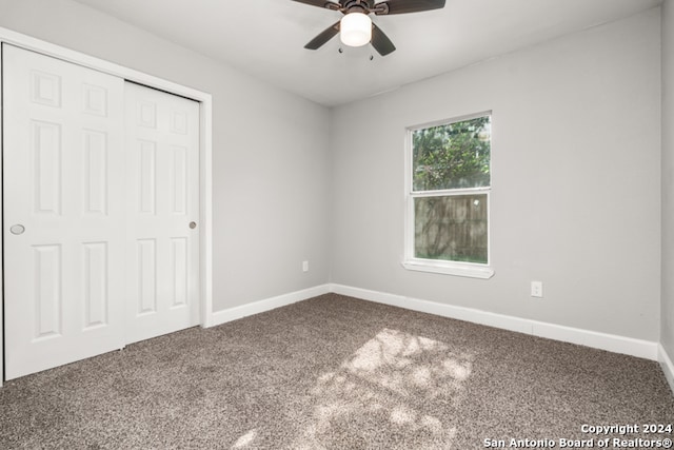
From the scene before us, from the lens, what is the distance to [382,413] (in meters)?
1.65

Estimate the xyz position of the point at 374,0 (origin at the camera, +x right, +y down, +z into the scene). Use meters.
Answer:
(0.23, -1.36, 1.97)

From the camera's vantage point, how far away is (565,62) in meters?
2.60

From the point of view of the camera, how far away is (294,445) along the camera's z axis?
4.65 ft

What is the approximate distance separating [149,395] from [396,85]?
3.48 m

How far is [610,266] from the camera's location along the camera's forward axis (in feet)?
7.98

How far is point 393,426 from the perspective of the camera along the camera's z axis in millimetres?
1548

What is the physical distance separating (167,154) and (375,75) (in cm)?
213

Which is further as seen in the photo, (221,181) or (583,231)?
(221,181)

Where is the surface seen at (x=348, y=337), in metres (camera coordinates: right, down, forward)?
(0.09, 0.94, 2.71)

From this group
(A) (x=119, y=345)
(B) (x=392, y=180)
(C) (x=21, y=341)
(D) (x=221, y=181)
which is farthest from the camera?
(B) (x=392, y=180)

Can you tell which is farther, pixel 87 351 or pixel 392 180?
pixel 392 180

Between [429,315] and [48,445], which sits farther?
[429,315]

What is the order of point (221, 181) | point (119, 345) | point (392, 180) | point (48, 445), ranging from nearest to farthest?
point (48, 445)
point (119, 345)
point (221, 181)
point (392, 180)

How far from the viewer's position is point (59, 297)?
2215 millimetres

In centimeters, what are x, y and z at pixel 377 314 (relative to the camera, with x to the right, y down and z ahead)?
(42, 92, 335)

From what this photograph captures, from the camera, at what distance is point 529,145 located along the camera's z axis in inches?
109

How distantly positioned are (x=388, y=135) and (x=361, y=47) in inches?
44.3

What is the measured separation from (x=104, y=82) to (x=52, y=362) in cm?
198

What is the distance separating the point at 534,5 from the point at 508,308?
2355mm

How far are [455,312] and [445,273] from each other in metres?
0.39

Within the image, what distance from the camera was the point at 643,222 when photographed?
7.59 feet

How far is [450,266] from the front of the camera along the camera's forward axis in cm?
332
